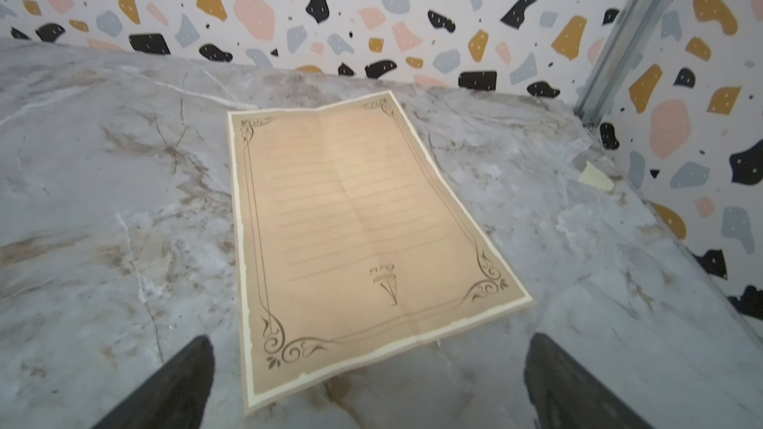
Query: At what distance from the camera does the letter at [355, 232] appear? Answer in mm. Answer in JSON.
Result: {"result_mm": 253}
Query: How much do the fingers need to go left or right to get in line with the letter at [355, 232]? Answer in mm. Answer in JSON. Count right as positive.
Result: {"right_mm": -10}
